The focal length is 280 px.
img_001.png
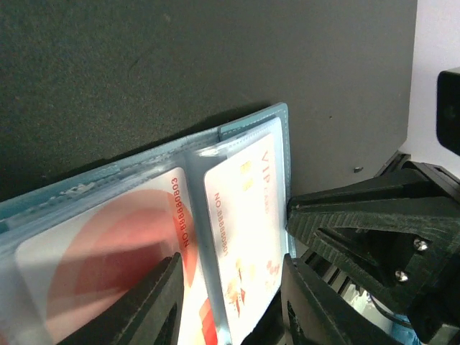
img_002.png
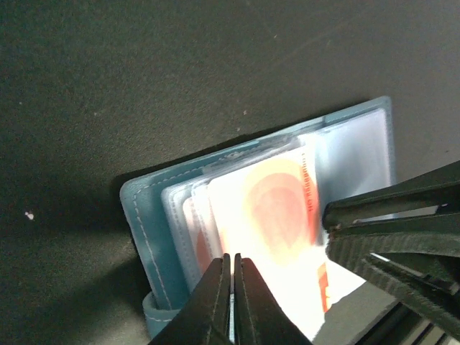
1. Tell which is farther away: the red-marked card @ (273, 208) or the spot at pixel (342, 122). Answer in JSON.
{"value": "spot at pixel (342, 122)"}
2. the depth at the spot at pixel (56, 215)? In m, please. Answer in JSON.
{"value_m": 0.083}
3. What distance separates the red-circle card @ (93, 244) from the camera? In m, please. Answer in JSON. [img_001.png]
{"value_m": 0.079}
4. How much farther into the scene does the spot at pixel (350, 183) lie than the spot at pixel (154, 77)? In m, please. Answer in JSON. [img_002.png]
{"value_m": 0.053}
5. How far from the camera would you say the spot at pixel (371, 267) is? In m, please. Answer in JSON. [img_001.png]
{"value_m": 0.156}
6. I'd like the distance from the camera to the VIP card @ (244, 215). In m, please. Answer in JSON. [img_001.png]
{"value_m": 0.124}
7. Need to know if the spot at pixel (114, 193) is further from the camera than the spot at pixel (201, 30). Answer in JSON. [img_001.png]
{"value": false}
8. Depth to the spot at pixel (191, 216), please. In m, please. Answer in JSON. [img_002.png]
{"value_m": 0.095}
